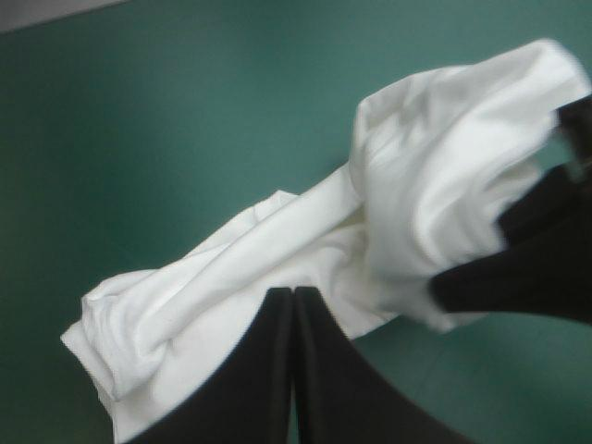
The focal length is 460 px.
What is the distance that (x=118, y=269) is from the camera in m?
0.39

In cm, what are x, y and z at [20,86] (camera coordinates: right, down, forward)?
(-25.6, -10.7, 43.6)

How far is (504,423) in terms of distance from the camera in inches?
14.61

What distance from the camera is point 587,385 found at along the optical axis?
0.38 meters

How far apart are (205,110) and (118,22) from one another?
0.13 metres

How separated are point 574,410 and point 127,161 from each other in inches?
17.22

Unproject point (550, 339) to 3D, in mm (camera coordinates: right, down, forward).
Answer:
(220, 119, 393)

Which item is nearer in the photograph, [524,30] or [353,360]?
[353,360]

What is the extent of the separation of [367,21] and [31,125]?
0.34 metres

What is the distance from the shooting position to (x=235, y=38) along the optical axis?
46.5cm

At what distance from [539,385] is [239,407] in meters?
0.40

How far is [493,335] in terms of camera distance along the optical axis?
392 millimetres

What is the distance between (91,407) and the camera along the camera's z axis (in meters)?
0.36

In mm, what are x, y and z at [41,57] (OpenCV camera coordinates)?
(-242, -137, 446)

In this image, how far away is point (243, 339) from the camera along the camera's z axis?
3.53 inches

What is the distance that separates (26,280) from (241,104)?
243 mm

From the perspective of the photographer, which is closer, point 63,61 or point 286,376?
point 286,376

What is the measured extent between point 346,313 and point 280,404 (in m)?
0.32

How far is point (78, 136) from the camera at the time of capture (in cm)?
42.6

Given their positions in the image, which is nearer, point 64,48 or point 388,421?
point 388,421

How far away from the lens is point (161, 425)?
6.3cm
